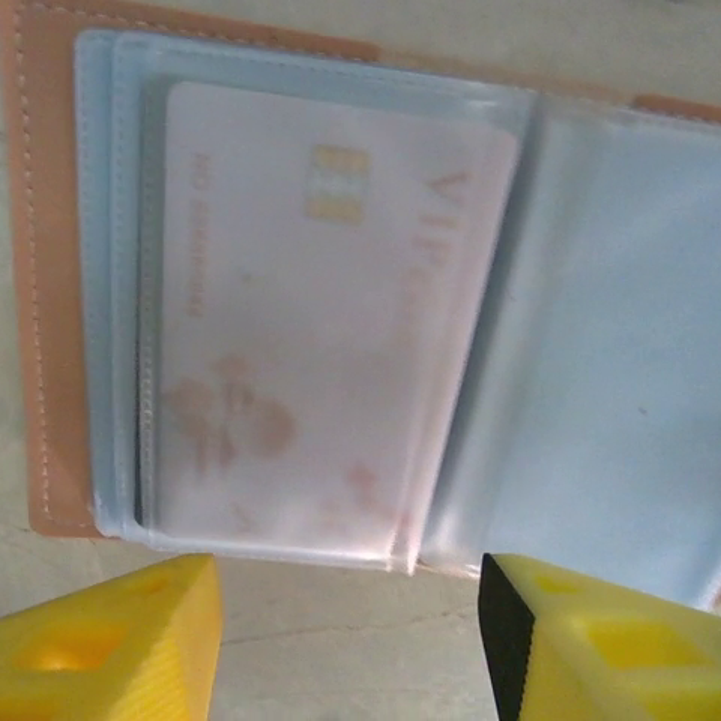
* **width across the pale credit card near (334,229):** 0.054 metres
